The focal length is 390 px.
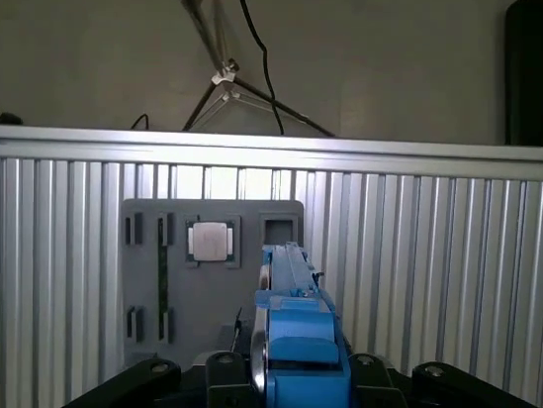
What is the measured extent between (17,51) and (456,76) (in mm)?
1422

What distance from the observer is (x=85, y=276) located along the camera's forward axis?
444 mm

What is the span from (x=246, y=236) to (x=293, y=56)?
3.156ft

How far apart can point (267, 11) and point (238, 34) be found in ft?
0.384

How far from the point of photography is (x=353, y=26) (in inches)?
49.26

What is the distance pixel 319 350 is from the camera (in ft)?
0.326

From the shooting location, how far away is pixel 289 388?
9.3cm

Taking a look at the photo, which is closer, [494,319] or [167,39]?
[494,319]

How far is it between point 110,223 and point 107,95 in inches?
37.09

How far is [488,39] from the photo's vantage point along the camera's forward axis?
1.259 metres

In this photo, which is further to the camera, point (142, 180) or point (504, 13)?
point (504, 13)

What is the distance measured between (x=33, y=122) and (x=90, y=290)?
1043 millimetres

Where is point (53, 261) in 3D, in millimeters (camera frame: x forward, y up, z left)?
(444, -68, 257)

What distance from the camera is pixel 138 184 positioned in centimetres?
44.0

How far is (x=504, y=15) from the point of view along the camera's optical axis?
49.52 inches

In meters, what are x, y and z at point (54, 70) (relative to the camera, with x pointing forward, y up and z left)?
(1.232, 0.432, 0.704)

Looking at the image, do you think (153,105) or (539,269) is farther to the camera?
(153,105)

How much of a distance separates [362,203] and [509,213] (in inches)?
6.61

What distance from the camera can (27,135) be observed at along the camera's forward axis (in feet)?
1.435

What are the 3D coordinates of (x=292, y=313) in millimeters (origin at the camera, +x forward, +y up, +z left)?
(106, -30, -6)

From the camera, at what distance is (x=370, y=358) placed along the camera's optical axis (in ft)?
0.349
